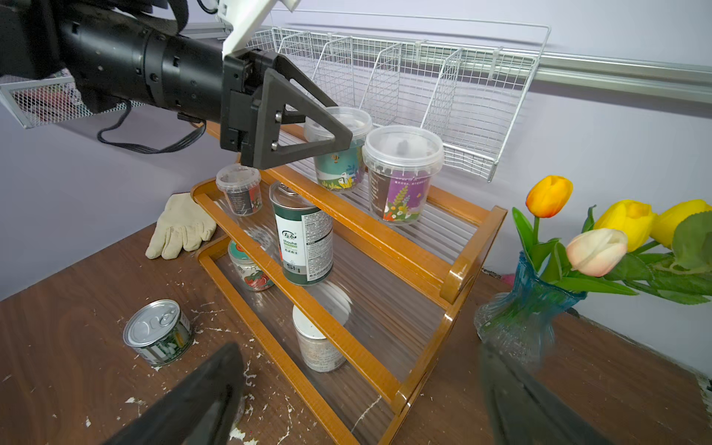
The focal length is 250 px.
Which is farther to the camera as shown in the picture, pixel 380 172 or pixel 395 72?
pixel 395 72

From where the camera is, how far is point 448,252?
0.210m

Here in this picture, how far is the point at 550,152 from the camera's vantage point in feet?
1.358

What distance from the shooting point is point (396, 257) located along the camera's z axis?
0.204 metres

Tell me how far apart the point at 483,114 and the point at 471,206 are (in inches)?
10.61

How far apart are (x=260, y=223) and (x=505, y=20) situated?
0.480 metres

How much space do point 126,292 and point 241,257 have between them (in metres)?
0.278

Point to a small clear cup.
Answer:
(239, 189)

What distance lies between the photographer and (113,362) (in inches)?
16.11

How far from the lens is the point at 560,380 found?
40.4 cm

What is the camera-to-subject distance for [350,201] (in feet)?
0.841

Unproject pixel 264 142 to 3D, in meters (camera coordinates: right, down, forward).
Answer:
(-0.063, -0.047, 0.169)

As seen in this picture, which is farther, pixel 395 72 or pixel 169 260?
pixel 169 260

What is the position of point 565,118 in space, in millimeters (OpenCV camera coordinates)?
(320, -141, 384)

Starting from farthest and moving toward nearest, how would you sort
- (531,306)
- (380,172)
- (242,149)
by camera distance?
1. (531,306)
2. (380,172)
3. (242,149)

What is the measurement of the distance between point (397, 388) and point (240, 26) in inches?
12.32

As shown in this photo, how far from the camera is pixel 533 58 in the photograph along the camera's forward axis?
0.334 m

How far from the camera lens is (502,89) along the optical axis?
0.402m
